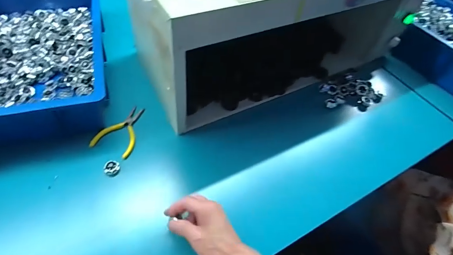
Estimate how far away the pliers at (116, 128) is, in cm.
55.8
